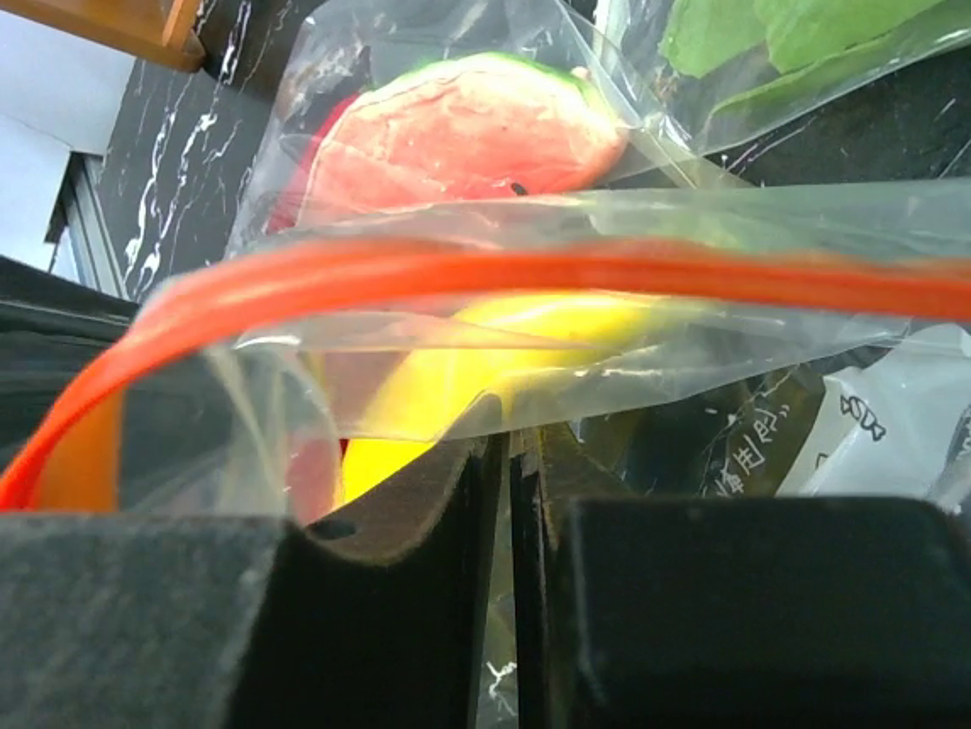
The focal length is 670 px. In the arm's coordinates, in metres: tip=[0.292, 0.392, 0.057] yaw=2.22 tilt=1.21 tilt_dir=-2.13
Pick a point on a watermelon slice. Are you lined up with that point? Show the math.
Watermelon slice: at (483, 126)
Spot straight below the gripper: (607, 410)
Offset right in the picture ≈ -0.003 m
Offset up in the picture ≈ 0.065 m
Picture right, in the arm's axes = (cos(yaw), sin(yaw)) = (cos(2.22), sin(2.22)) = (-0.605, 0.797)
Picture up, in the arm's axes = (-sin(yaw), cos(yaw)) = (-0.797, -0.605)
Move = offset right × picture right + offset up × picture up = -0.003 × (-0.605, 0.797) + 0.065 × (-0.797, -0.605) = (-0.050, -0.042) m
New position = tip + move = (0.292, 0.392) + (-0.050, -0.042) = (0.242, 0.350) m
Length of the move = √((-0.050)² + (-0.042)²) = 0.065 m
Lined up (within 0.02 m)? 0.065 ≥ 0.02, so no
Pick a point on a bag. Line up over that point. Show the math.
Bag: at (593, 326)
Spot straight below the gripper: (607, 410)
Offset right in the picture ≈ 0.019 m (measured parallel to the ground, though from here the point appears left of the landing spot)
Offset up in the picture ≈ 0.015 m
Picture right, in the arm's axes = (cos(yaw), sin(yaw)) = (cos(2.22), sin(2.22)) = (-0.605, 0.797)
Picture up, in the arm's axes = (-sin(yaw), cos(yaw)) = (-0.797, -0.605)
Move = offset right × picture right + offset up × picture up = 0.019 × (-0.605, 0.797) + 0.015 × (-0.797, -0.605) = (-0.023, 0.006) m
New position = tip + move = (0.292, 0.392) + (-0.023, 0.006) = (0.269, 0.398) m
Length of the move = √((-0.023)² + 0.006²) = 0.024 m
Lined up before the move (within 0.02 m)? 0.024 ≥ 0.02, so no
